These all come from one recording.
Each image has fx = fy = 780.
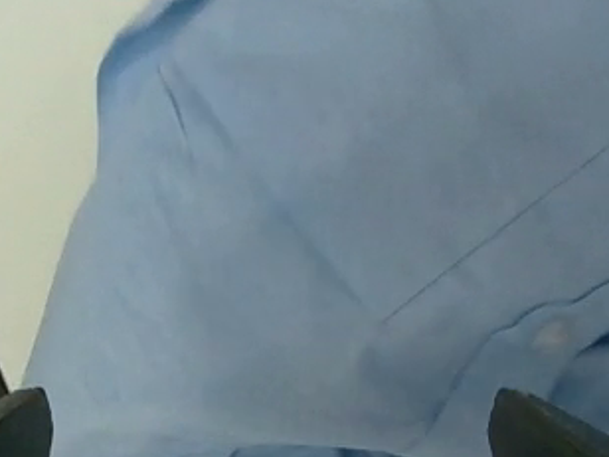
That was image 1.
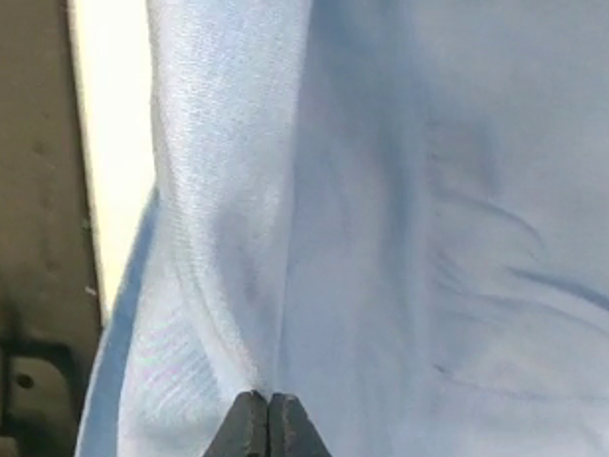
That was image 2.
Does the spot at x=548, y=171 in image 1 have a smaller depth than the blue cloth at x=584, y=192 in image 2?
Yes

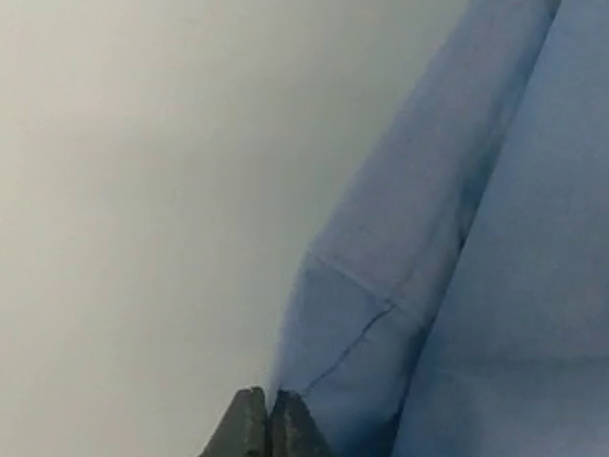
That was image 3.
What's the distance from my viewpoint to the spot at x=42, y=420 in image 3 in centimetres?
Roughly 18.0 centimetres

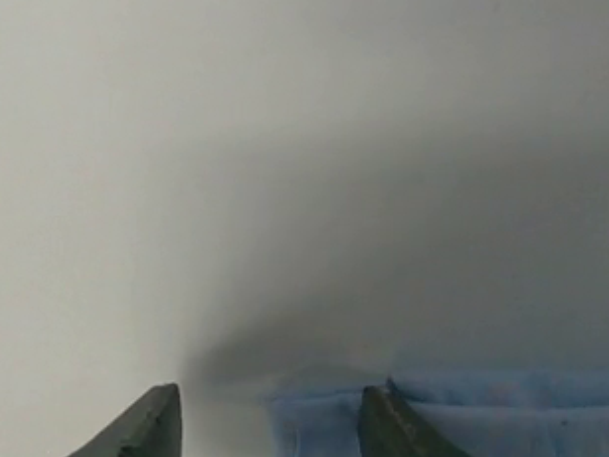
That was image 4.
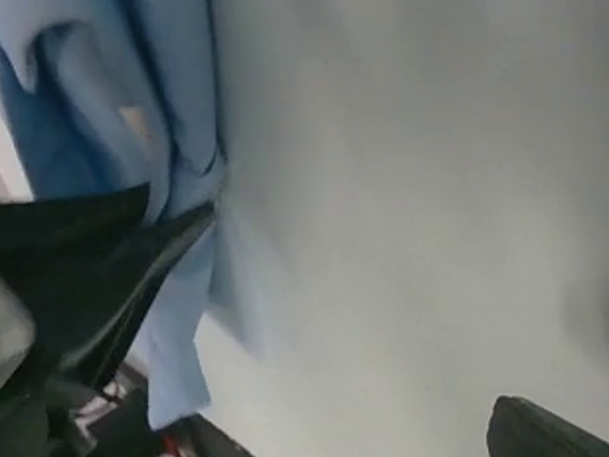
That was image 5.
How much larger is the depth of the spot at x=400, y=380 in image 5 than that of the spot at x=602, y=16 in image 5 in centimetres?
Roughly 12.7 centimetres

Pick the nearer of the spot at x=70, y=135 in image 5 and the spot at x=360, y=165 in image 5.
The spot at x=360, y=165 in image 5

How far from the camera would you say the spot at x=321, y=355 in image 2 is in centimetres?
Roughly 25.6 centimetres

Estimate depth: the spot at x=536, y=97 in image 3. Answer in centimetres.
Roughly 15.0 centimetres

